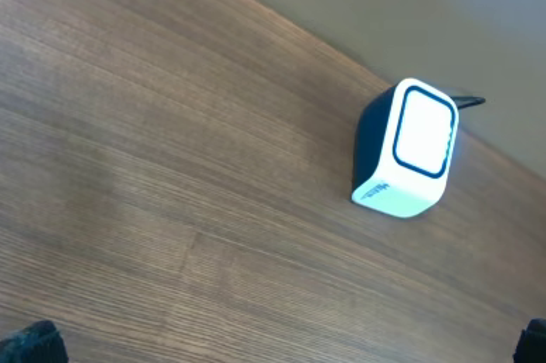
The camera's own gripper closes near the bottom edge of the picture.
the white barcode scanner at (410, 118) distance from viewpoint	45.5 centimeters
the white barcode scanner at (410, 118) offset left or right of the gripper	11.6 centimeters to the right
